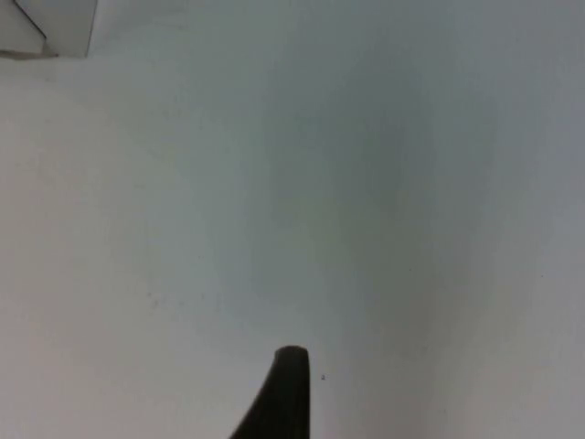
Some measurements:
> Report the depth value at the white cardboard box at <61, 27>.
Approx. 0.341 meters
